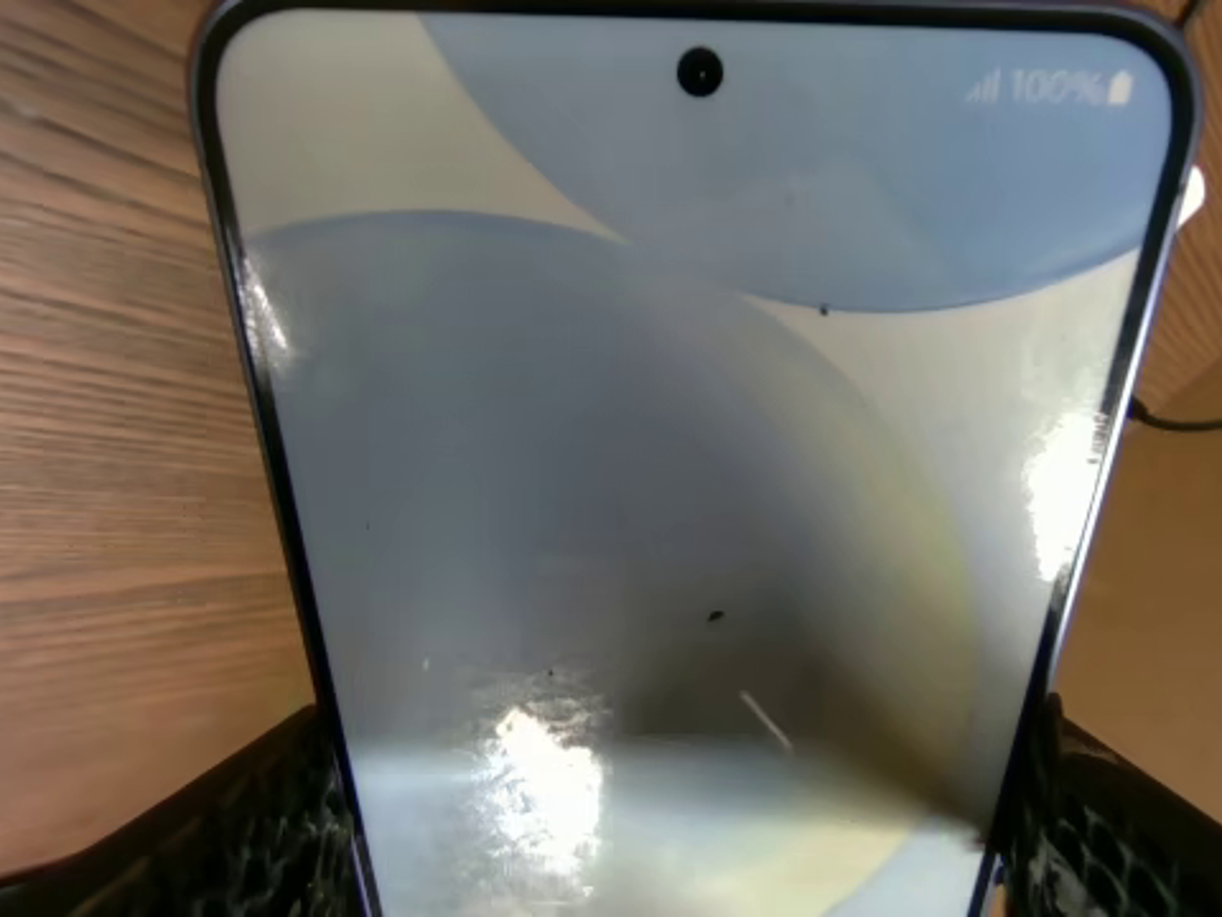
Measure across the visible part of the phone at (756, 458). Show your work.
True span ≈ 7.4 cm
Edges: (268, 458), (1108, 458)
Span in the image = 1108 − 268 = 840 px
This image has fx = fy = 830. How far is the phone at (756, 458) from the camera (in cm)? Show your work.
Distance = focal length × true span / span in the image = 830 × 7.4 / 840 = 7.3 cm
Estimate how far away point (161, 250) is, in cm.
17.5
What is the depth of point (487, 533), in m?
0.076
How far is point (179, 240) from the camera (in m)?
0.175
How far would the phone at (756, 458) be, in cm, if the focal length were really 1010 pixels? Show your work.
Distance = focal length × true span / span in the image = 1010 × 7.4 / 840 = 8.9 cm
